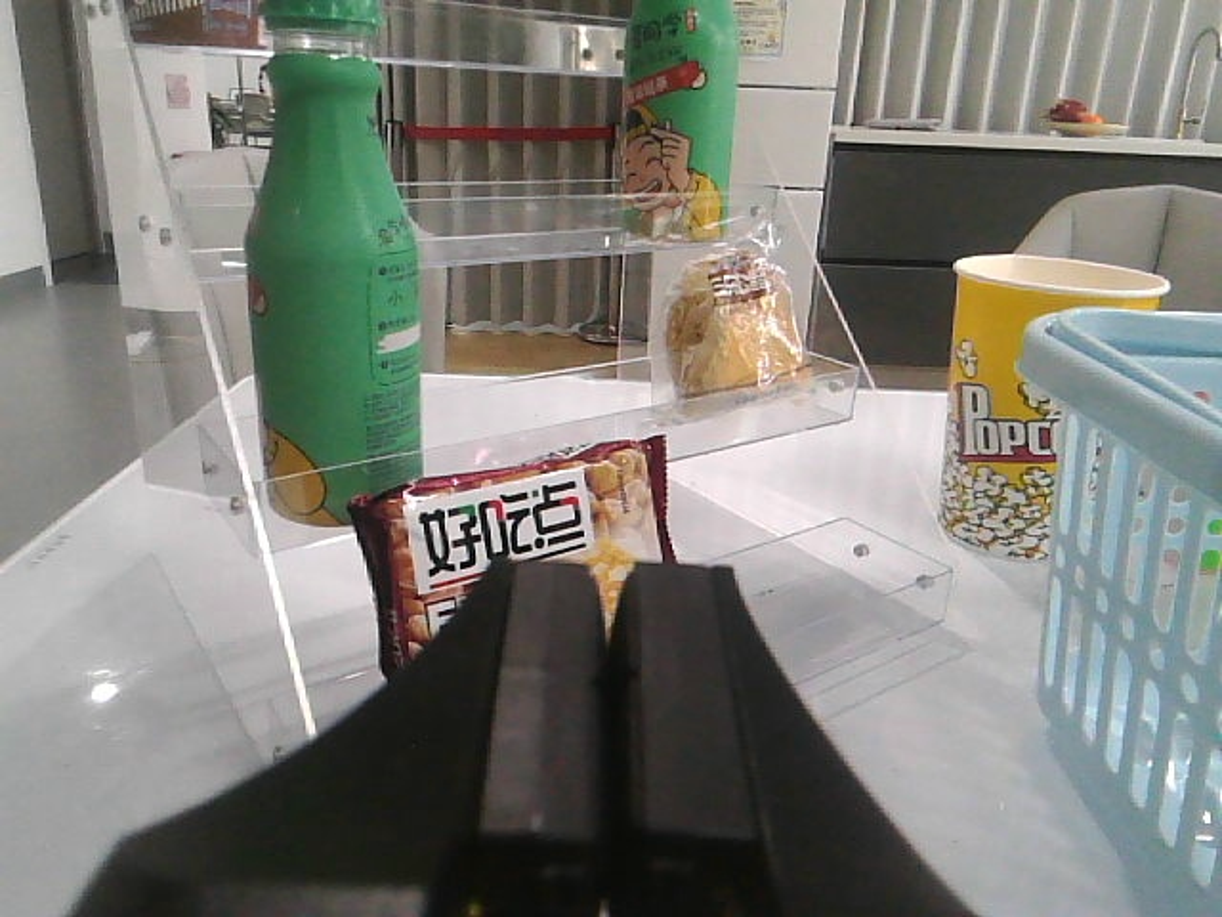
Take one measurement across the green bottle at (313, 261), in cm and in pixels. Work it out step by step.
Actual size: about 6.4 cm
Edge pixels: (247, 264), (419, 258)
Size in pixels = sqrt((419 - 247)^2 + (264 - 258)^2) = 172 px
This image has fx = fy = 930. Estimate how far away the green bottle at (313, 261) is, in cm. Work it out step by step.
Depth = focal length * actual size / size in pixels = 930 * 6.4 / 172 = 34.6 cm
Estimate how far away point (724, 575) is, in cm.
11.2
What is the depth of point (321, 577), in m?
0.553
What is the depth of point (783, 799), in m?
0.074
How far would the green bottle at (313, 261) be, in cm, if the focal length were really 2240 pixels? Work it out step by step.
Depth = focal length * actual size / size in pixels = 2240 * 6.4 / 172 = 83.3 cm
